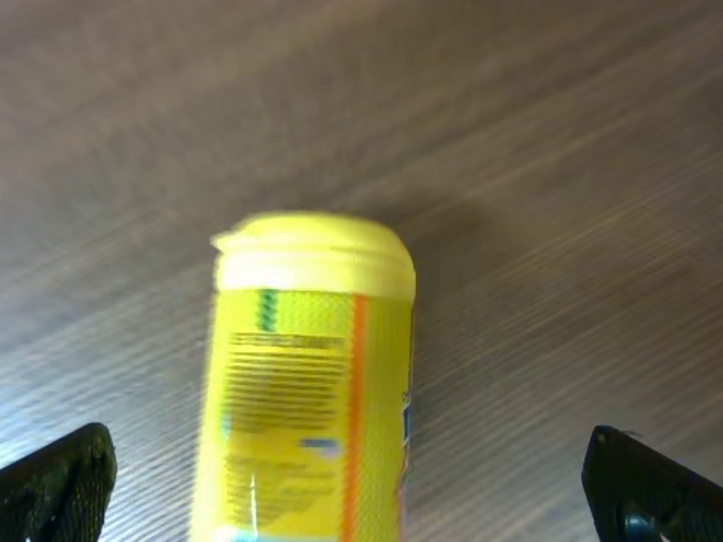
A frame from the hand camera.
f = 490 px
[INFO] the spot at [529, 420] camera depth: 16.5cm
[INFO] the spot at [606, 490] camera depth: 8.9cm
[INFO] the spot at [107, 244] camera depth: 17.9cm
